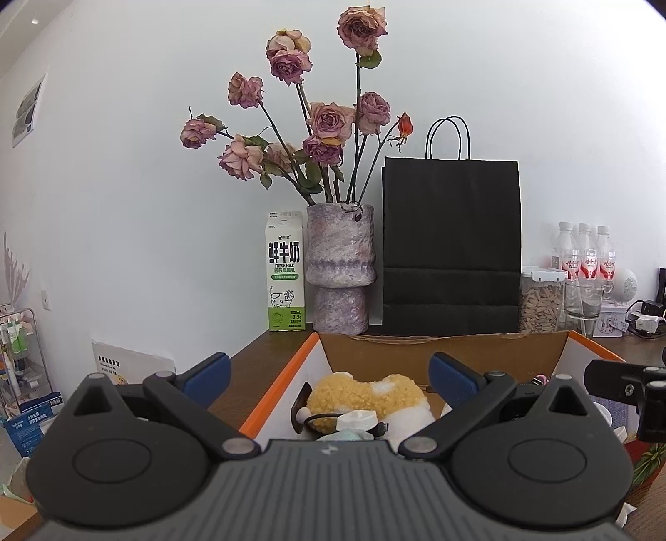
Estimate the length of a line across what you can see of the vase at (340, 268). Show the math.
Real size ≈ 12.5 cm
Endpoints: (306, 268), (374, 268)
Apparent size = 374 - 306 = 68 px
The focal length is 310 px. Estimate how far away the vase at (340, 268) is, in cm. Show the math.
Depth = focal length × real size / apparent size = 310 × 12.5 / 68 = 57.0 cm
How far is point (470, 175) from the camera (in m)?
0.499
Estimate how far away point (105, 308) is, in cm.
84.1
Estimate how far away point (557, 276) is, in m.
0.472
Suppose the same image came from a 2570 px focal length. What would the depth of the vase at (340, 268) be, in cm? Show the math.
Depth = focal length × real size / apparent size = 2570 × 12.5 / 68 = 472.4 cm
